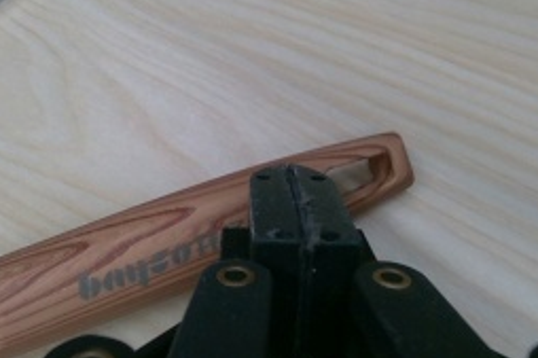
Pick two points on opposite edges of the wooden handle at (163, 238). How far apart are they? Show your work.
True size ~ 2.0 cm
Edges: (150, 201), (183, 290)
Size in pixels = sqrt((183 - 150)**2 + (290 - 201)**2) = 95 px
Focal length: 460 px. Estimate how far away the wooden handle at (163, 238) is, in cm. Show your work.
Distance from the camera = focal length * true size / size in pixels = 460 * 2.0 / 95 = 9.7 cm
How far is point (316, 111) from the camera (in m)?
0.139
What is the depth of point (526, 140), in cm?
13.2
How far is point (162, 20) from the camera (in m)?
0.155
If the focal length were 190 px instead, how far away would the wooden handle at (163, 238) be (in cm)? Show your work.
Distance from the camera = focal length * true size / size in pixels = 190 * 2.0 / 95 = 4.0 cm
